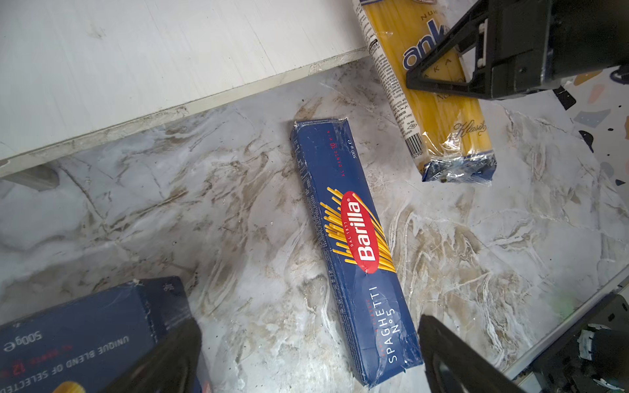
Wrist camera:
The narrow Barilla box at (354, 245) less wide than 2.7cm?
No.
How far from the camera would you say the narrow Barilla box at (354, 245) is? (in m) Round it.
0.23
